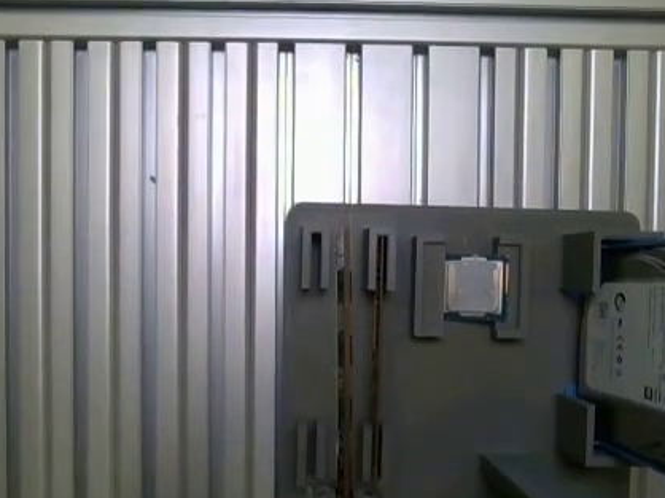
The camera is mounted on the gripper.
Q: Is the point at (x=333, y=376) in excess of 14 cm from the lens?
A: yes
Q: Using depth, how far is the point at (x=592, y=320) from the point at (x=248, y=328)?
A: 19.1 cm
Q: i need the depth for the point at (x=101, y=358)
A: 35.3 cm
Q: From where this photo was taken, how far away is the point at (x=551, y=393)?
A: 36.4 cm
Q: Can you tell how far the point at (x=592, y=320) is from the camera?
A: 34.9 cm
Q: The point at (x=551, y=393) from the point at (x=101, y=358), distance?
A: 26.2 cm
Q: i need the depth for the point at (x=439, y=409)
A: 36.0 cm
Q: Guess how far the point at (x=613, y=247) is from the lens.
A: 33.7 cm
